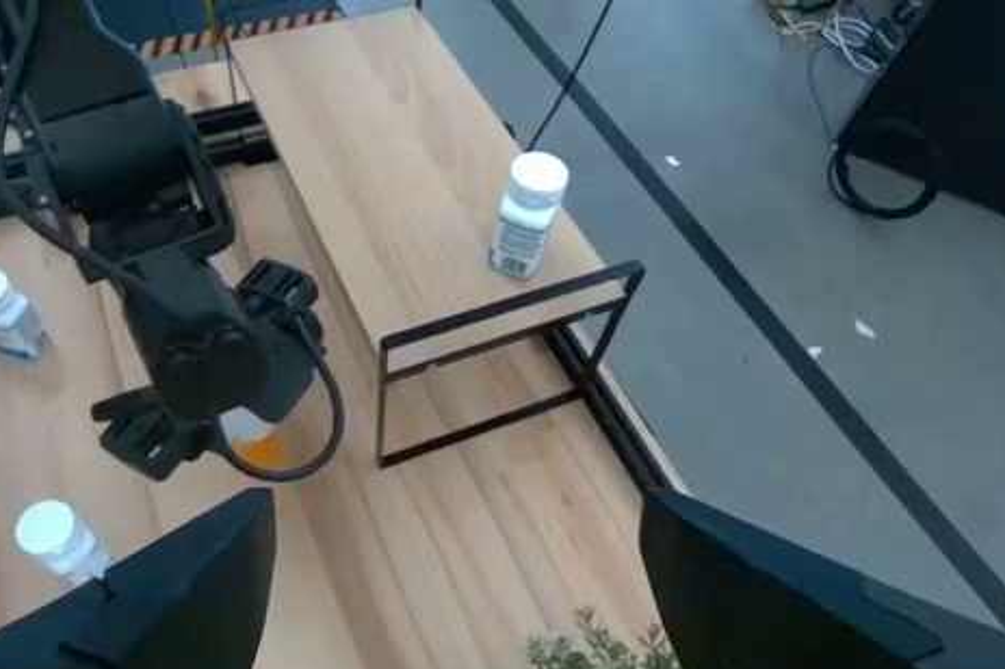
The photo shows the white medicine bottle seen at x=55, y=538, relative to the white cap seen at x=538, y=185, on the left.
The vertical direction in the picture that takes the white cap seen at x=538, y=185 to the white medicine bottle is down.
